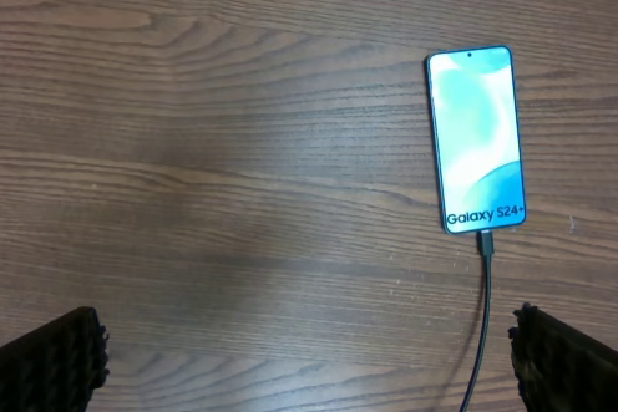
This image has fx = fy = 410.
* **the slim light-blue-screened smartphone long side:** 155 mm
* **width across the slim light-blue-screened smartphone:** 73 mm
* **range to the slim light-blue-screened smartphone:** 344 mm
